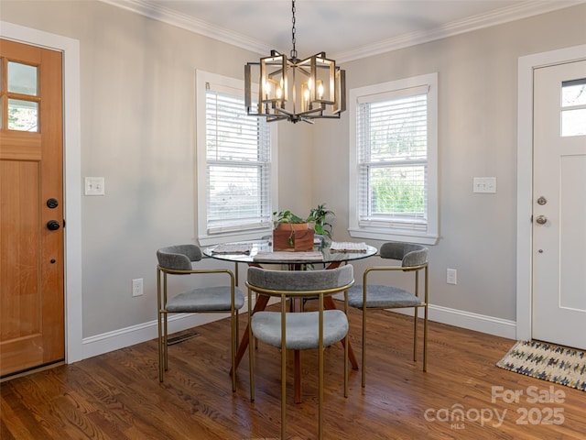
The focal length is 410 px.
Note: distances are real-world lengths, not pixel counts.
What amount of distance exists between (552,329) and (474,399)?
3.94 feet

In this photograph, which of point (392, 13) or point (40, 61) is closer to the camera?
point (40, 61)

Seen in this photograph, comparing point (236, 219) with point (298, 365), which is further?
point (236, 219)

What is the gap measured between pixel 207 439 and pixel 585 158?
296 centimetres

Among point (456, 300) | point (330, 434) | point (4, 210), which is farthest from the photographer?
point (456, 300)

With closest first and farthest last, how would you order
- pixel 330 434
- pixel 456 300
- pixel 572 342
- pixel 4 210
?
pixel 330 434
pixel 4 210
pixel 572 342
pixel 456 300

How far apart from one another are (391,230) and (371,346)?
124cm

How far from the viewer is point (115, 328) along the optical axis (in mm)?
2938

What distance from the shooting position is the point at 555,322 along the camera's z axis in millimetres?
2975

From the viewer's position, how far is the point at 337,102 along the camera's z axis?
95.3 inches

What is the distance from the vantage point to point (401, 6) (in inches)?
119

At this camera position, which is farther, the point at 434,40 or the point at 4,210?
the point at 434,40

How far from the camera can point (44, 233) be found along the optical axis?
2.57 metres

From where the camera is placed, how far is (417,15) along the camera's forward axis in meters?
3.17

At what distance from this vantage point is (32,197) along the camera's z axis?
99.0 inches

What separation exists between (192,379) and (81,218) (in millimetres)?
1292

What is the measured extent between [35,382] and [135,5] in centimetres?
258

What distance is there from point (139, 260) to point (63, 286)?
544 mm

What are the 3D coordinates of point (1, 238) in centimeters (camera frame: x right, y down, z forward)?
(-172, 11, 240)

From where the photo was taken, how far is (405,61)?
3654 millimetres

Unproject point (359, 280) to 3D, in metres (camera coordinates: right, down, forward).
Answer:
(0.67, 0.61, 4.09)

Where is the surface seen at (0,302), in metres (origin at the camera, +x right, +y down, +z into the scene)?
(-1.74, 0.49, 2.42)

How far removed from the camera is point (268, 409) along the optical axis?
2.13m
